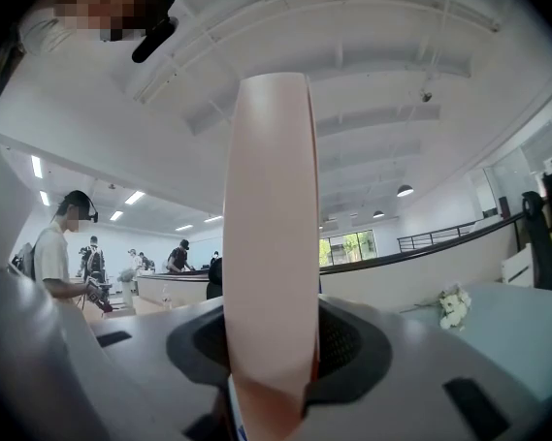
Can you measure pixel (x=345, y=199) to the spot near (x=272, y=222)? Answer in centimetres.
=> 601.8cm
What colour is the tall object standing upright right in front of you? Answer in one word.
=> Pink
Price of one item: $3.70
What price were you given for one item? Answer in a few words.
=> $3.70
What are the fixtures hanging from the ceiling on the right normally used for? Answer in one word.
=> Lighting
Say which is more distant from the camera: pixel (x=345, y=199) or the spot near (x=272, y=222).
=> Pixel (x=345, y=199)
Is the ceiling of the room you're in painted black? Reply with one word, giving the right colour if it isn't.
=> White
